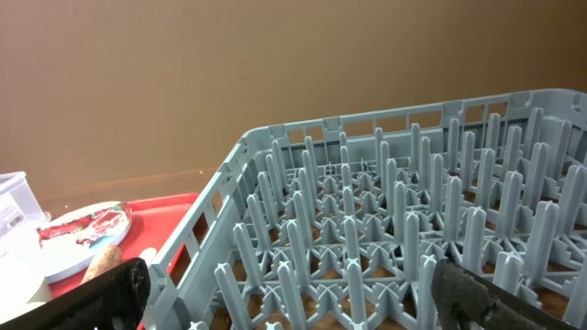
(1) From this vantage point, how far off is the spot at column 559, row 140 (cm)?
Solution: 40 cm.
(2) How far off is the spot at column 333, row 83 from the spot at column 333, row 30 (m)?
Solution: 0.10 m.
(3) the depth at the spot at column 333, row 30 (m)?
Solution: 0.54 m.
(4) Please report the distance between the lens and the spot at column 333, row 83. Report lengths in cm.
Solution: 58 cm.
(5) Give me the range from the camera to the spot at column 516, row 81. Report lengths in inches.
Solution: 22 in.
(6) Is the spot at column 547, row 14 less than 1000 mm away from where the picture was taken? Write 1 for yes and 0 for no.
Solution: 1
